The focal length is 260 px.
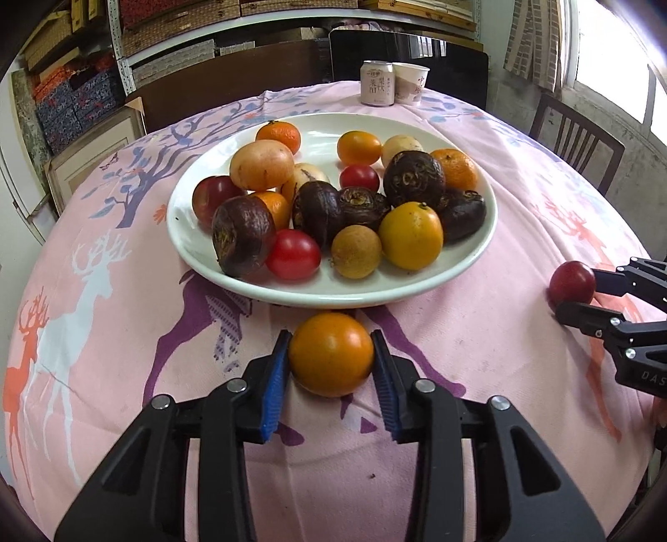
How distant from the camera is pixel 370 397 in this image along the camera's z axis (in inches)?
4.42

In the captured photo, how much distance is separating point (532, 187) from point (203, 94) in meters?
1.186

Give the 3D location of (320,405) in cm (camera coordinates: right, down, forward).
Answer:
(-0.5, 6.2, 11.1)

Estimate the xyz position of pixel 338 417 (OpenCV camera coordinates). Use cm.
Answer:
(0.4, 6.7, 10.7)

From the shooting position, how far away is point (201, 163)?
201mm

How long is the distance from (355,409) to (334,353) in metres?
0.038

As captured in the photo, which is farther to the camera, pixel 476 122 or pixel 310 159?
pixel 476 122

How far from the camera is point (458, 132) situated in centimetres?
30.5

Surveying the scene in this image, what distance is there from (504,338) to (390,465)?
0.097 metres

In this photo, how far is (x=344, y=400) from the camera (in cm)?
11.2

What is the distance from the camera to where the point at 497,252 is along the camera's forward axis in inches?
6.55

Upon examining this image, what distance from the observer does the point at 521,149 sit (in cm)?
27.5

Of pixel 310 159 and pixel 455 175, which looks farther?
pixel 310 159

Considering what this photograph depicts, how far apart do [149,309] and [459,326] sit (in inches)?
7.89

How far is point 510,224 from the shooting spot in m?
0.184

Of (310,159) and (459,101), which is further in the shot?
(459,101)

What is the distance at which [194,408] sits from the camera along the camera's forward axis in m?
0.069

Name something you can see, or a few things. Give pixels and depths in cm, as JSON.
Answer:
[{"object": "white plate", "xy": [464, 263], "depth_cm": 11.5}, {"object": "orange fruit", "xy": [332, 355], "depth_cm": 9.5}, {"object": "paper cup", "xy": [411, 84], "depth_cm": 36.2}, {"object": "drink can", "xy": [377, 84], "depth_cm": 36.0}]
